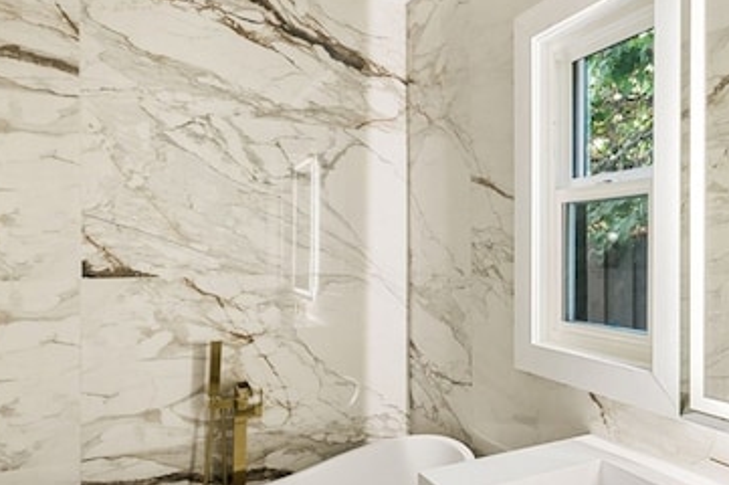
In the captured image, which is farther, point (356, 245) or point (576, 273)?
point (356, 245)

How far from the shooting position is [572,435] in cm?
152

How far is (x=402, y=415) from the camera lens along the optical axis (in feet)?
8.35

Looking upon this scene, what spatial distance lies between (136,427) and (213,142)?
3.56ft

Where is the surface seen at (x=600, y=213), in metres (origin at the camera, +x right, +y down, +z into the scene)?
(0.64, -0.08, 1.51)

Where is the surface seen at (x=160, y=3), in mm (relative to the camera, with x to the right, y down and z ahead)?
(-730, -881, 2356)

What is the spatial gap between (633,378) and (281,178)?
1613mm

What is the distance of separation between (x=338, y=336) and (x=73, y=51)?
4.60ft

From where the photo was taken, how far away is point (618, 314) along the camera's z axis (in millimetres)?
1433

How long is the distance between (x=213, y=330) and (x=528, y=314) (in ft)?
4.12

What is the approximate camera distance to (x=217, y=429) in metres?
2.33

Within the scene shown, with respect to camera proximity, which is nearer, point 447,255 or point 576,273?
point 576,273

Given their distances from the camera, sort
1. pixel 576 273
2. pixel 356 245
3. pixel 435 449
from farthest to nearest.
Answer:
pixel 356 245, pixel 435 449, pixel 576 273

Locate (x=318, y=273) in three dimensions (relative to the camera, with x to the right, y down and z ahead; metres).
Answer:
(-0.18, 0.13, 2.50)

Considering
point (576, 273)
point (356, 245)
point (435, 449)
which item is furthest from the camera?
point (356, 245)

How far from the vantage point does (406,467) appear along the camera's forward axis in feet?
7.23

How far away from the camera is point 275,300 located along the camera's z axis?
2.44 metres

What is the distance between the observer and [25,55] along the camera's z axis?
221cm

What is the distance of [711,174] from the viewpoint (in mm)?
1124

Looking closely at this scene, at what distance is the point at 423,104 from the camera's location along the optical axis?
2.46 m

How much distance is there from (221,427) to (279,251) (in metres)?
0.71

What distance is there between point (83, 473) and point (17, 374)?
16.1 inches
